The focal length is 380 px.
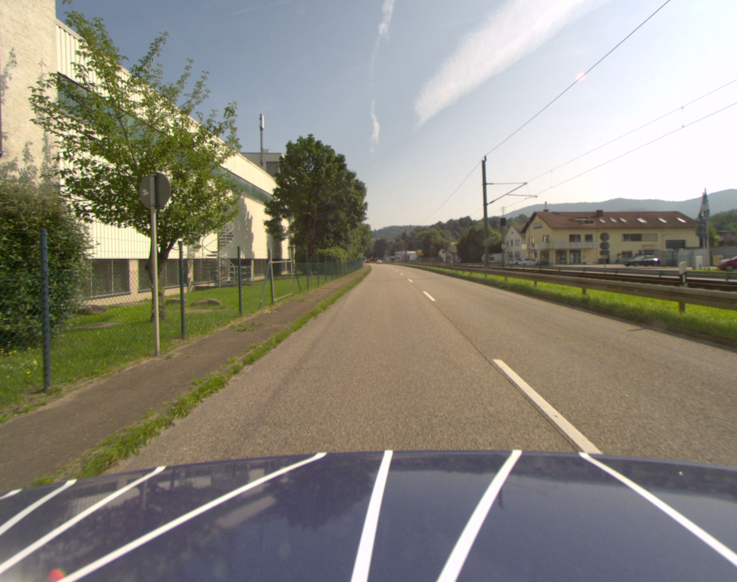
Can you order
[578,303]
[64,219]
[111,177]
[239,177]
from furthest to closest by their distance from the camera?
[239,177] → [578,303] → [111,177] → [64,219]

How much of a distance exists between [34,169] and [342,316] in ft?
25.5

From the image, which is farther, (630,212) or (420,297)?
(630,212)

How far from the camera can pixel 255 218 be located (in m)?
32.9

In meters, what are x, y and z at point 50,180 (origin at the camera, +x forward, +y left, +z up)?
(7.52, 6.08, 2.15)

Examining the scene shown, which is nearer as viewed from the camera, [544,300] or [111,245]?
[544,300]

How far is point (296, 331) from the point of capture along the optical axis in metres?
8.83

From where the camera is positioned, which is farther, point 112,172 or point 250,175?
point 250,175

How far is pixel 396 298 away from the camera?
15.9 m

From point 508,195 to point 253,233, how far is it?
70.8ft

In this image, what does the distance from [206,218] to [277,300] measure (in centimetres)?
590

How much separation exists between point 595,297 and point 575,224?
2354 inches

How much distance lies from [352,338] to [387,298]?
785 centimetres

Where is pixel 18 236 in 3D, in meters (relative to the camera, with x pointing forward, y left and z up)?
(6.01, 5.27, 0.84)

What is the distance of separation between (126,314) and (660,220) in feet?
265

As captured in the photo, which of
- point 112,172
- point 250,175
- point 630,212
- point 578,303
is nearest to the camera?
point 112,172

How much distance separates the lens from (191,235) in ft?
29.0

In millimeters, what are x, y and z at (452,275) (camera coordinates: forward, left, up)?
(31606, -7186, 1336)

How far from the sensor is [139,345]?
7257 mm

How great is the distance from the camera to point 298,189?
90.0ft

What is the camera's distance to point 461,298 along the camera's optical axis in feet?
49.9

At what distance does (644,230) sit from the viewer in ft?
208

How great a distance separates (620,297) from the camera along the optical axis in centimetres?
937
